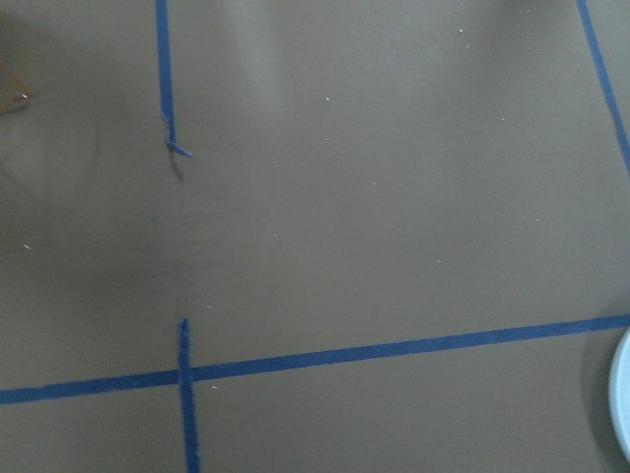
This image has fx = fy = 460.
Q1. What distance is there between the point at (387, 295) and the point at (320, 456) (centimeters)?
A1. 12.7 centimeters

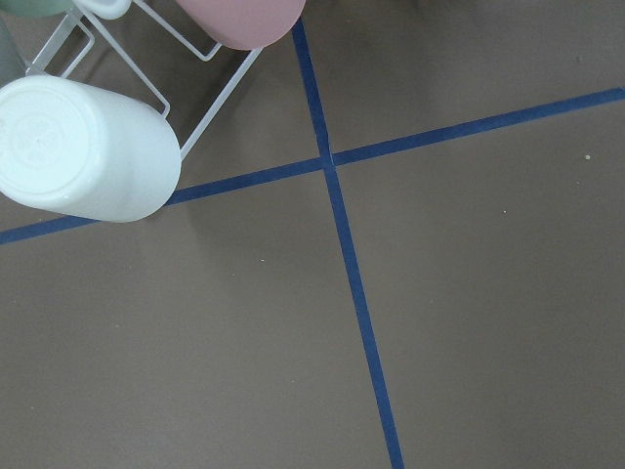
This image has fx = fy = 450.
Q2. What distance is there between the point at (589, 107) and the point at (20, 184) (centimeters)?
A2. 38.1 centimeters

